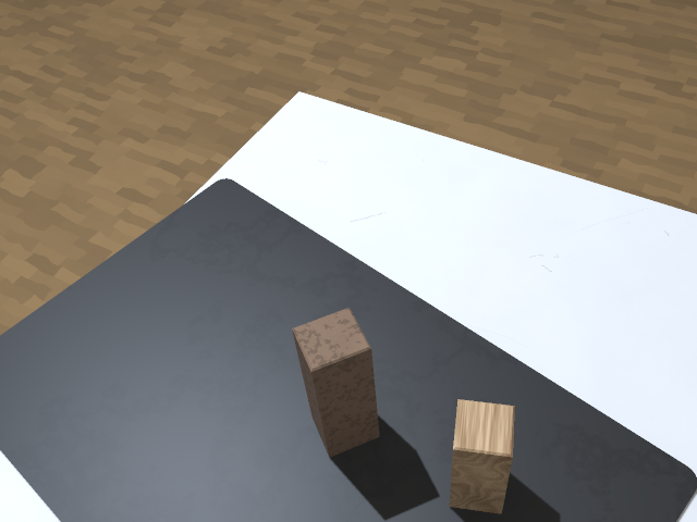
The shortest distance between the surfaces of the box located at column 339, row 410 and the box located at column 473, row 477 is 1.4 inches.
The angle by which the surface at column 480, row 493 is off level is 90 deg.
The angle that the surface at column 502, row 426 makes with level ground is 0 deg.
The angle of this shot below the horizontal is 48 deg.
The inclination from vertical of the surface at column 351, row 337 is 90 deg.
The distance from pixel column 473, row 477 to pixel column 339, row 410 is 2.5 inches.
